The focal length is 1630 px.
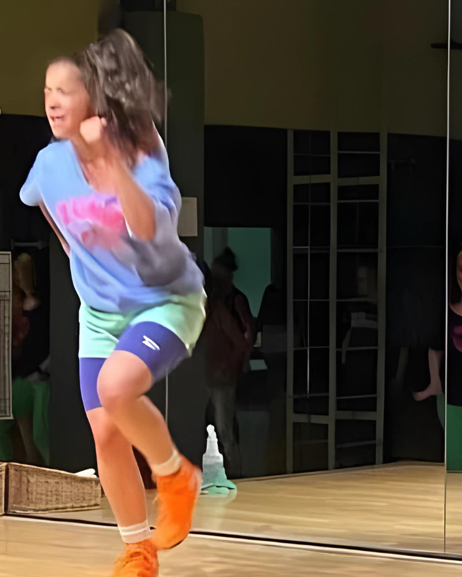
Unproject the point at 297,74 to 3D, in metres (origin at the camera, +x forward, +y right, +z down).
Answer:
(5.89, 0.24, -0.78)

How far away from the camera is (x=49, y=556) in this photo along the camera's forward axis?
5.86m

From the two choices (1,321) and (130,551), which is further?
(1,321)

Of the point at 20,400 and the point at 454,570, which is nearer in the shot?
the point at 454,570

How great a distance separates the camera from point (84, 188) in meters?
5.97

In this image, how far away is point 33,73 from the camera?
658 cm

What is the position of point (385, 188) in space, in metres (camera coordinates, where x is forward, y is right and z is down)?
(5.83, 0.55, -0.36)

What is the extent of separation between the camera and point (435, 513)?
5724mm

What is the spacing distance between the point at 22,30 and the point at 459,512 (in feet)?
8.70

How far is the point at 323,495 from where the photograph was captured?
5969mm

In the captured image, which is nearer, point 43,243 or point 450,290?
point 450,290

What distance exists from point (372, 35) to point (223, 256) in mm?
989

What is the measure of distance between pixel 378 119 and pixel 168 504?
1550 mm

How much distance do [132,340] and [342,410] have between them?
2.65 feet

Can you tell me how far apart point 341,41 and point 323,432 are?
4.66 feet

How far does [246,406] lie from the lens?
6.06 metres

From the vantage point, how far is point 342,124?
230 inches

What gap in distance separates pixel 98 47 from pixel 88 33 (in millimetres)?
83

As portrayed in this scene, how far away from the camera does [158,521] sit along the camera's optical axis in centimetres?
570

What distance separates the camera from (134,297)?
582cm

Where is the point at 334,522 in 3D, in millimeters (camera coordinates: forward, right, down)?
(5932, 373, 847)
